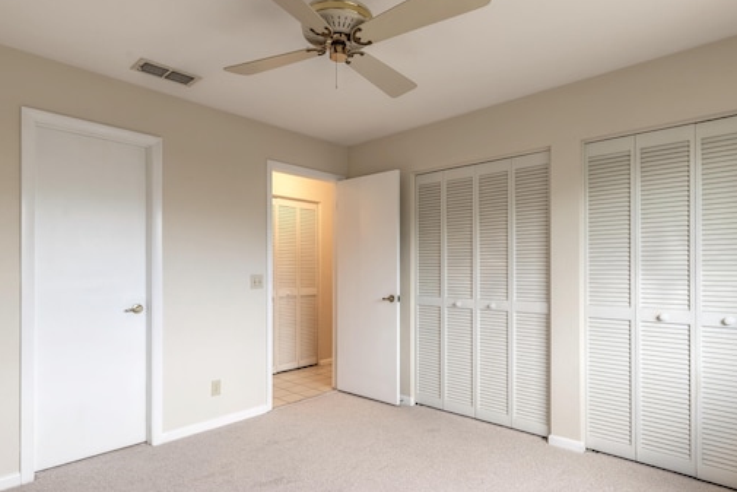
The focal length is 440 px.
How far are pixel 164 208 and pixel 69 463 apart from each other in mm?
1651

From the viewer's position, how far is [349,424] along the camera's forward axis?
323 cm

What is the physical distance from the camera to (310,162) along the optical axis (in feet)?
13.1

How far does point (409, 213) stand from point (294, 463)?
213cm

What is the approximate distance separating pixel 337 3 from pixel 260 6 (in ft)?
1.62

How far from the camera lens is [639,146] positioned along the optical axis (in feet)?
8.30

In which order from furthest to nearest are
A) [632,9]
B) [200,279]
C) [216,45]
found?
[200,279], [216,45], [632,9]

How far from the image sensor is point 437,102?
125 inches

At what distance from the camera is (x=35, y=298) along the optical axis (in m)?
2.56

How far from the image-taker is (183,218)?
314 cm

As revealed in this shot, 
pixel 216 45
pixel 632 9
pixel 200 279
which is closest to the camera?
pixel 632 9

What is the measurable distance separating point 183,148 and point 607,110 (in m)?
2.81

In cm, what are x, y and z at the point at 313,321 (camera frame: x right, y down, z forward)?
(-65, 92, 523)

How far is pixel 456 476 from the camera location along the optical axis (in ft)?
7.79

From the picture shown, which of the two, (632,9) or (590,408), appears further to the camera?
(590,408)

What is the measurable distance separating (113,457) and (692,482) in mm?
3375

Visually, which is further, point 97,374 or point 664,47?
point 97,374

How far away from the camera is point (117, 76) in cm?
287

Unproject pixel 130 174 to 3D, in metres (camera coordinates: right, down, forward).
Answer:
(-1.56, -0.46, 3.01)

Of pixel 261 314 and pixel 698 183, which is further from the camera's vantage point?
pixel 261 314

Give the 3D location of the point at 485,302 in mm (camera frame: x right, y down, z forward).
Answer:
(889, 435, 3243)

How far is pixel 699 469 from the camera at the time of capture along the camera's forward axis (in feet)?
7.33

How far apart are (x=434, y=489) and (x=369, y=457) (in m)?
0.53
